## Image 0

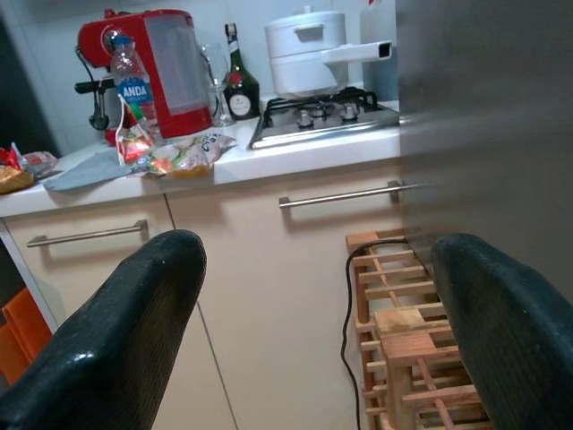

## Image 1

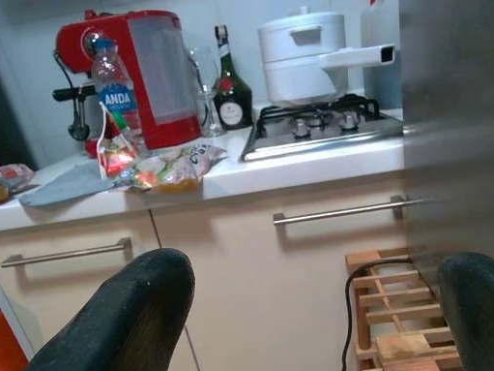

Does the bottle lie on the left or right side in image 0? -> left
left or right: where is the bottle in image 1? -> left
